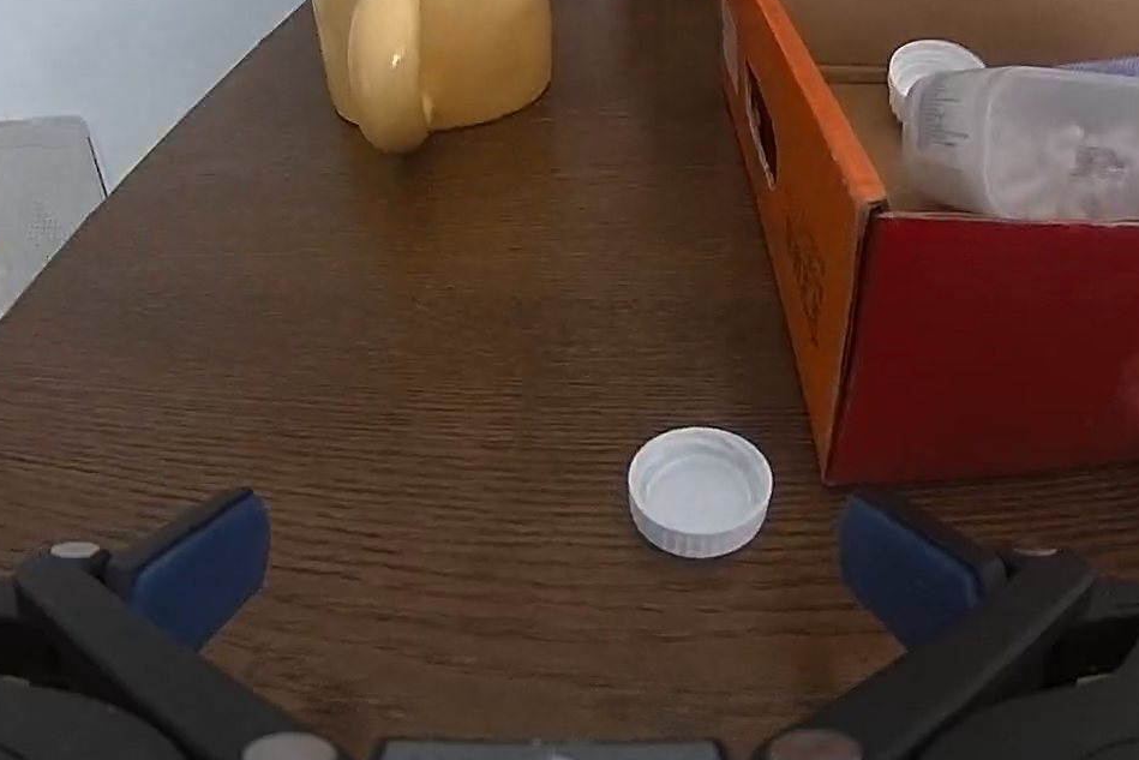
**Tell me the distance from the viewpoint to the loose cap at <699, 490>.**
7.0 in

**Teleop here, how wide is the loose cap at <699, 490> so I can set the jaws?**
1.2 in

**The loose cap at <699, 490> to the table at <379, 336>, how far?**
4.1 in

